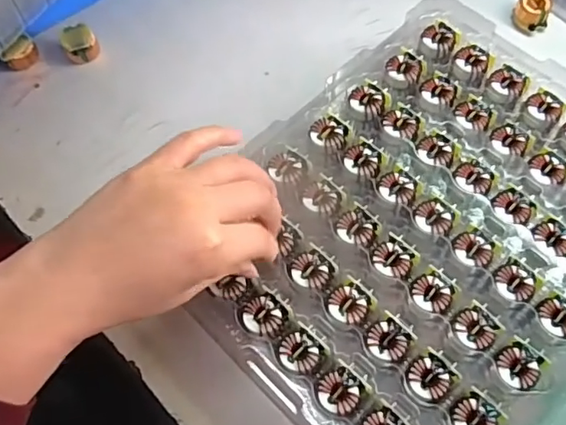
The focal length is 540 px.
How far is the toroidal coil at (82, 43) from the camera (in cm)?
46.1
